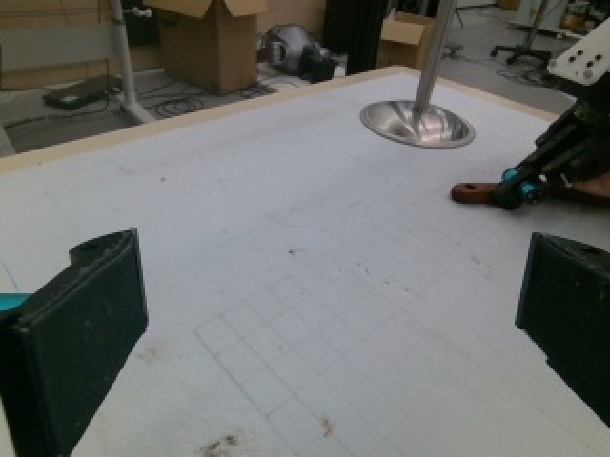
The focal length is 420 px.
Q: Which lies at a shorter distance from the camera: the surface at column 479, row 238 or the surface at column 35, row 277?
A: The surface at column 35, row 277.
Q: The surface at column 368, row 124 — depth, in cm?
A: 53.1 cm.
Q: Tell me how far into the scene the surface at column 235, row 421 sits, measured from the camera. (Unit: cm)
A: 21.0 cm.
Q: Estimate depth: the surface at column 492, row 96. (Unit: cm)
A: 69.2 cm.
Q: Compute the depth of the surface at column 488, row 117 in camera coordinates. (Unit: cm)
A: 60.5 cm.
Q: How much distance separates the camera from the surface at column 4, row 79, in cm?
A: 204.7 cm.
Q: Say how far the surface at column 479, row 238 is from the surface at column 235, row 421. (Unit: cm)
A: 25.4 cm.
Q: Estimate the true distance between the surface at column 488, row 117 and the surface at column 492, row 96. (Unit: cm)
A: 11.4 cm.
